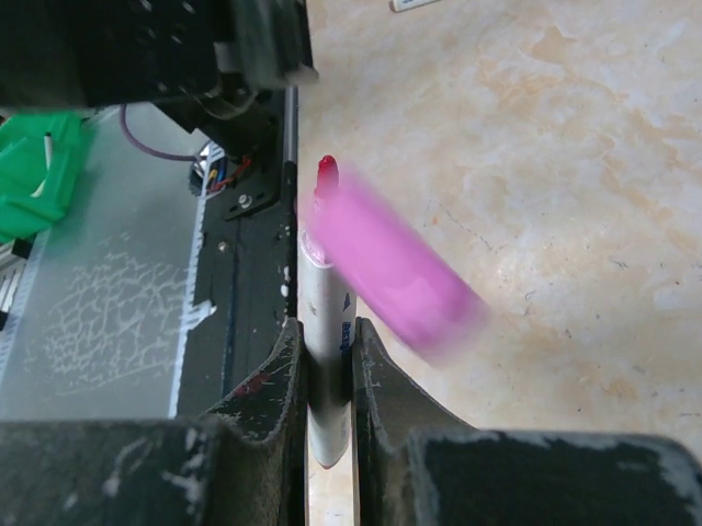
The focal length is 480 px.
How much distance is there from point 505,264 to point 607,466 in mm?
285

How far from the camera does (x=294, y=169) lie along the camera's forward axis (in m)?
0.469

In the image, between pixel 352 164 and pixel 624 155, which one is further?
pixel 352 164

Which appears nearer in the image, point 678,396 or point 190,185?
point 678,396

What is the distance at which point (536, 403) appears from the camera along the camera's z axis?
0.260 m

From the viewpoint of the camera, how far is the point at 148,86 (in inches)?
5.67

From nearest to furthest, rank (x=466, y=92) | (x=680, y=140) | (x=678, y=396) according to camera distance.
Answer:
(x=678, y=396) < (x=680, y=140) < (x=466, y=92)

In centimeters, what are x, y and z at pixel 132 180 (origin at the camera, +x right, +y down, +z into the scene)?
(-29.8, -11.3, 64.2)

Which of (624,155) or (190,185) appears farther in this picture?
(190,185)

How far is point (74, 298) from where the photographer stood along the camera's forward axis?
586mm

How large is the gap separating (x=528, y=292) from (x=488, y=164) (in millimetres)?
105

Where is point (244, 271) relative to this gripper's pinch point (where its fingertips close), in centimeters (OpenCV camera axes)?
(-9.4, -1.4, 29.0)

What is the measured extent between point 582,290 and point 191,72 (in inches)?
9.24

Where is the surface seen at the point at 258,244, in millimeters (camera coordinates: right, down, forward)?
(-87, -17, 443)

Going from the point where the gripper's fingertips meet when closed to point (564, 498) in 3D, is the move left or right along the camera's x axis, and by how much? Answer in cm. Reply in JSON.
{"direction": "right", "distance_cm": 1.9}

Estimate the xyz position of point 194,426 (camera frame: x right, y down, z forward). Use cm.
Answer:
(-1.2, 1.2, 3.5)

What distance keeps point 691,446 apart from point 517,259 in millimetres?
133

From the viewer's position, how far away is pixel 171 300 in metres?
0.474

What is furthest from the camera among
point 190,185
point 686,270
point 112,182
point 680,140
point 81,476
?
point 112,182

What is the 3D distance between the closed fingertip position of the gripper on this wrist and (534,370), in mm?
167

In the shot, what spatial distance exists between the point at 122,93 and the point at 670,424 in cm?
26.9

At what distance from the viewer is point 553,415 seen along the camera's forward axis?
0.253 metres

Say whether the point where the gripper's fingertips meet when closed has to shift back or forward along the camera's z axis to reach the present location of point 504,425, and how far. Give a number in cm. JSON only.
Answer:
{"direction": "forward", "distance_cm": 11.6}

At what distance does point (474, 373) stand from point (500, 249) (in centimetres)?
8.3

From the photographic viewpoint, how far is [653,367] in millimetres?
238

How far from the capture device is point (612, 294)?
26.3 cm

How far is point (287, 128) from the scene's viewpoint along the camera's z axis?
0.497 meters
